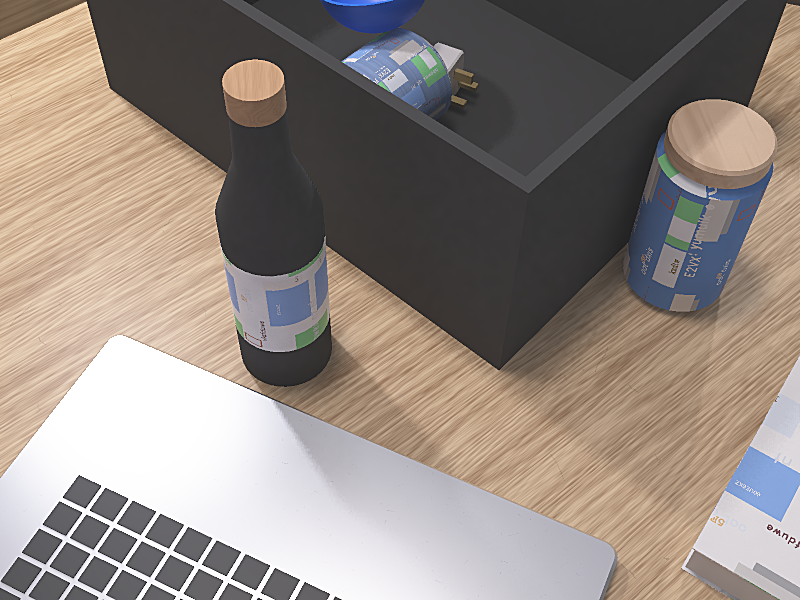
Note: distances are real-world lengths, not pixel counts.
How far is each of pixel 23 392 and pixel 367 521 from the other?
0.24m

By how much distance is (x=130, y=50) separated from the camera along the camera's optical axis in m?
0.78

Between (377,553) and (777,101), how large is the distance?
1.659 feet

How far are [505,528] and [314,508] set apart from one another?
11.2cm

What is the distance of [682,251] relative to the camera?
66.4cm

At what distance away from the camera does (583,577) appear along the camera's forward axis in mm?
590

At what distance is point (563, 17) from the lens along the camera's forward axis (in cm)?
86.4

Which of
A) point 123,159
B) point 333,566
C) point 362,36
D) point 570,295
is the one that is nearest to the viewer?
point 333,566

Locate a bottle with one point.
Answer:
(272, 235)

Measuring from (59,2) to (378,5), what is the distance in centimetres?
44.3

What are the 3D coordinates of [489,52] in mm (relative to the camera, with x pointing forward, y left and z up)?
(873, -74, 206)

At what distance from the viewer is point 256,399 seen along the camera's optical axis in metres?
0.66

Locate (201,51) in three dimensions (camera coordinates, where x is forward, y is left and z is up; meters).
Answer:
(0.702, 0.133, 0.166)

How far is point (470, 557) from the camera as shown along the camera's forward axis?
59.6 cm

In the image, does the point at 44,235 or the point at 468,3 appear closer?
the point at 44,235

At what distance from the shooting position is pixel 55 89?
842 mm

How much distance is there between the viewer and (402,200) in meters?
0.64

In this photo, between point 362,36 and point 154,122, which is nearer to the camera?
point 154,122
